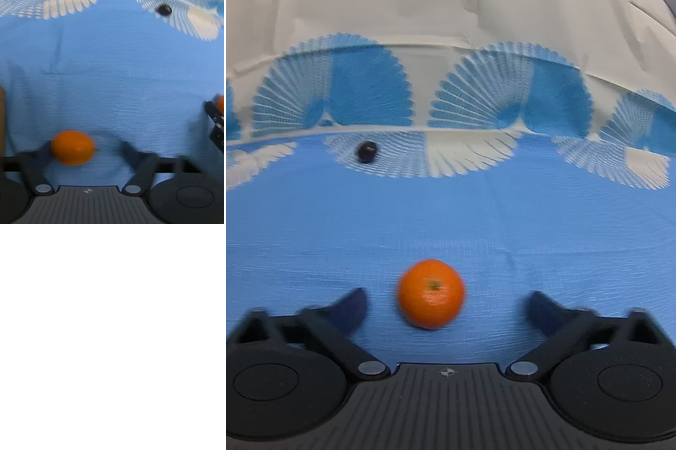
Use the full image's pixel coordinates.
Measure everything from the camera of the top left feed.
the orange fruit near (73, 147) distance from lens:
13.1 cm.
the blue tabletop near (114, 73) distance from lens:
18.5 cm.
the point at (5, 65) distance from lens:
16.4 cm.
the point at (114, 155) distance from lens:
15.8 cm.
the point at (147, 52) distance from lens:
20.5 cm.
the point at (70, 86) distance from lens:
17.1 cm.
